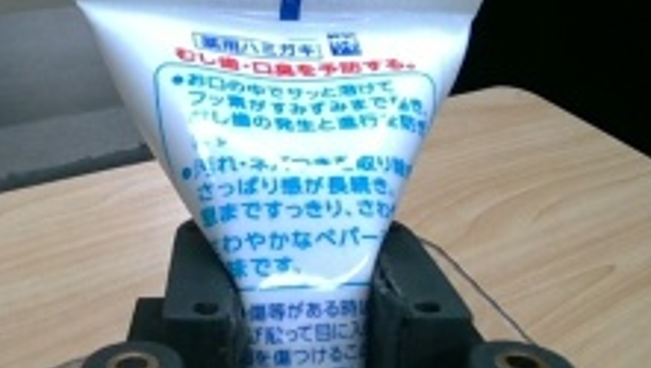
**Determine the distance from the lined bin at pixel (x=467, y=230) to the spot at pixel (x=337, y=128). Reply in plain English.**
I can't answer that: there isn't a lined bin in the photo.

